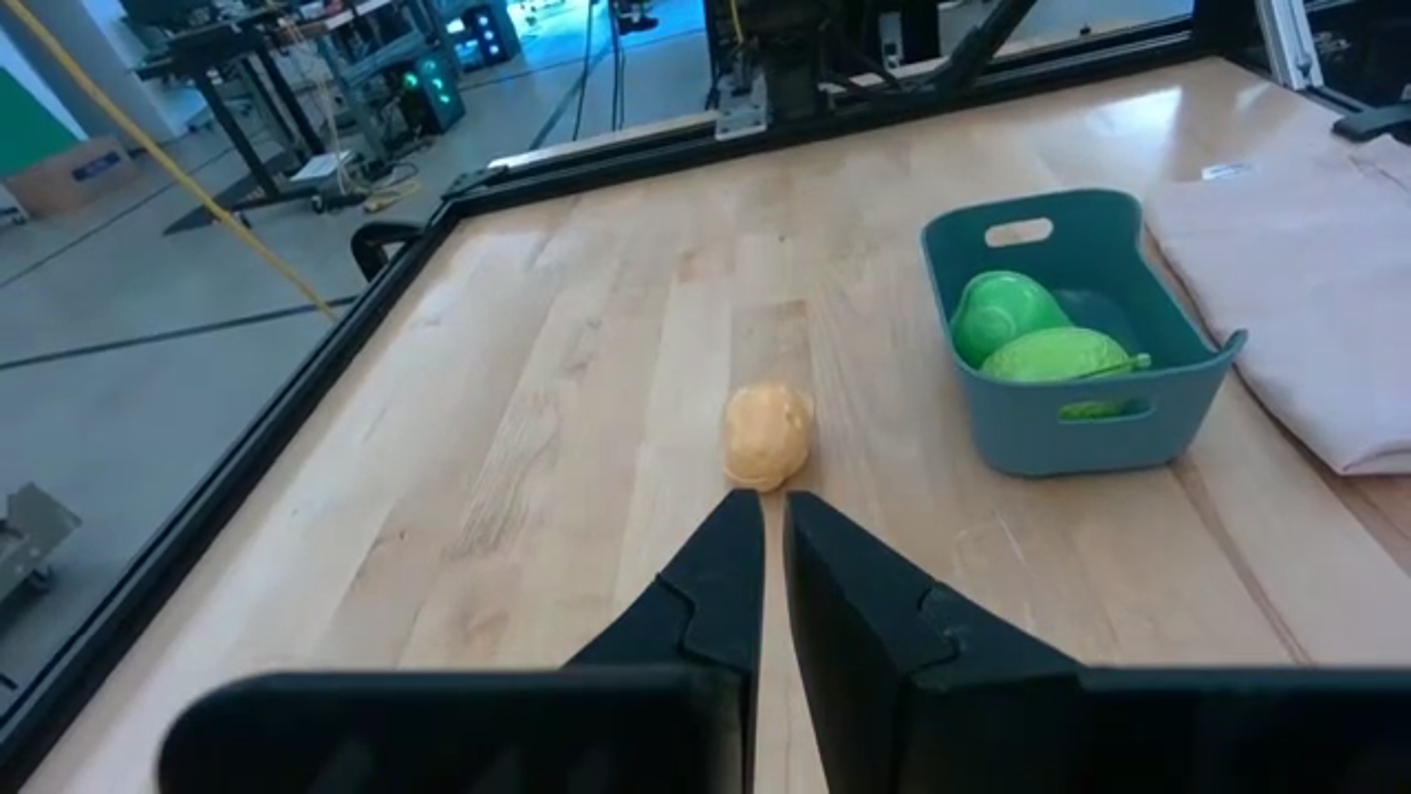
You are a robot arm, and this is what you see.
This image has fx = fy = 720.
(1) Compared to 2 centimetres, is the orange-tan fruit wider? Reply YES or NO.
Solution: YES
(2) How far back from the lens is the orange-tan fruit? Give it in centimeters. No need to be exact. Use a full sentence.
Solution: Looking through the camera, the orange-tan fruit is about 32 centimetres away.
